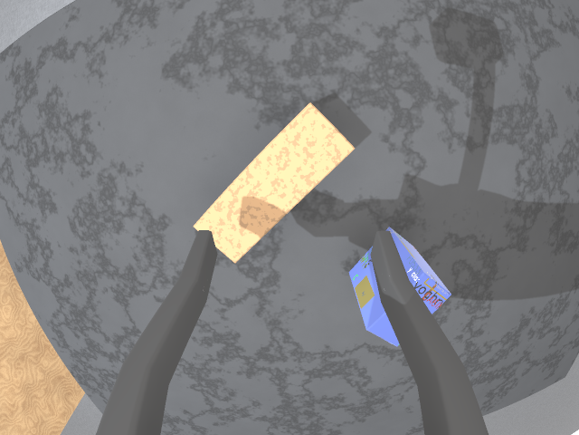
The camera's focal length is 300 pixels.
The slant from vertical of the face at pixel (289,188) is 90°.
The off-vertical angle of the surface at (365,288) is 0°.
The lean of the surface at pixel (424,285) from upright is 90°.
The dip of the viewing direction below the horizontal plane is 70°.
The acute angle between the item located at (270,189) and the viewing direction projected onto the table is 41°.
